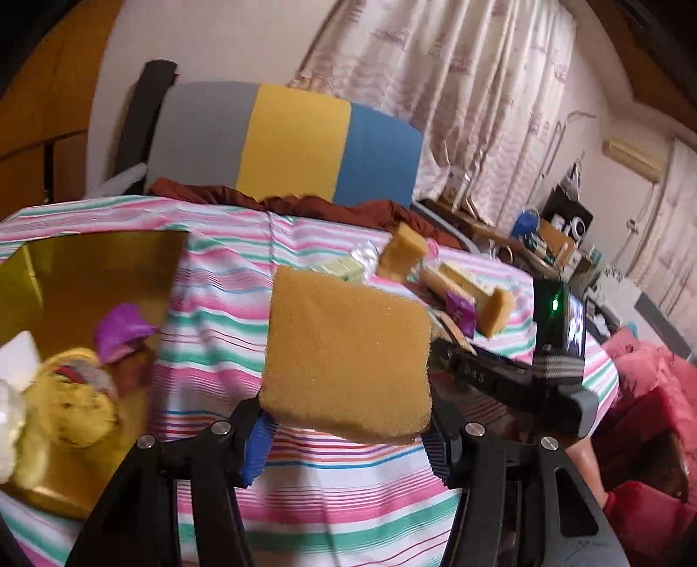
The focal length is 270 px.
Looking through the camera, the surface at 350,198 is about 40 inches away.
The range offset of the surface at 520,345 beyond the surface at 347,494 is 9 inches.
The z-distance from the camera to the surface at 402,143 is 39 inches.
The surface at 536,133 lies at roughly 44 inches from the camera.
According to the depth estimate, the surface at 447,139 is 44 inches from the camera.
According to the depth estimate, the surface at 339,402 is 3 inches from the camera.
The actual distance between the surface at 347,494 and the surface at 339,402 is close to 4 inches.
